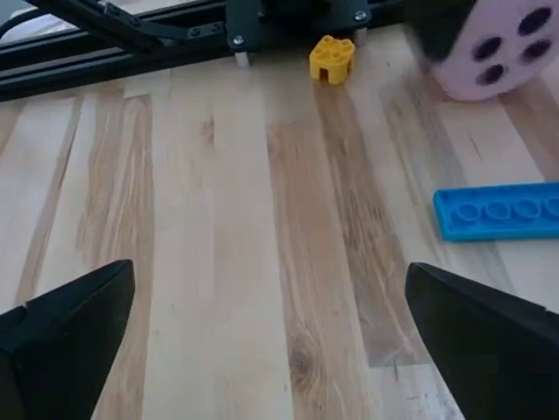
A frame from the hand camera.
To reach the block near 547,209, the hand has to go right.
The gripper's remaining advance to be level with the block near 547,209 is 111 mm.
